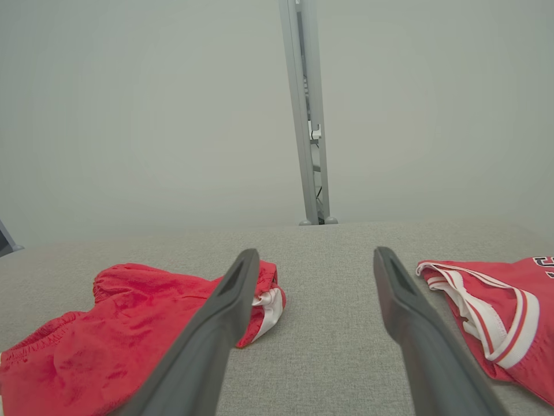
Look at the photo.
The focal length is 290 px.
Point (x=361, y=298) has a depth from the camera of 12.7 in.
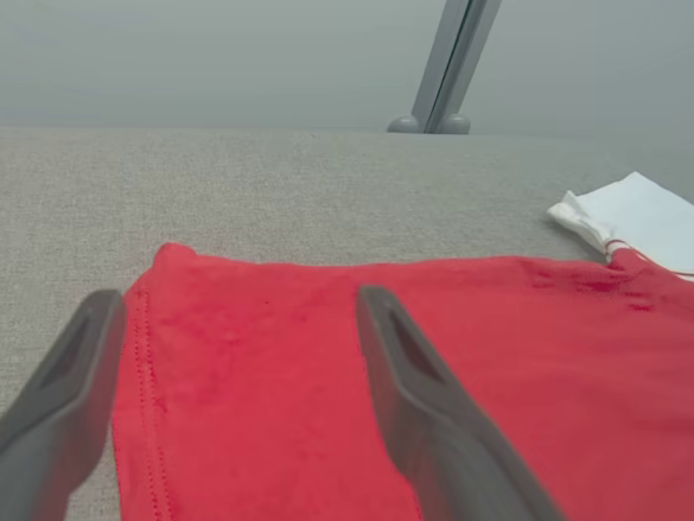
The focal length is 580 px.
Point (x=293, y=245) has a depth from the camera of 12.5 in.
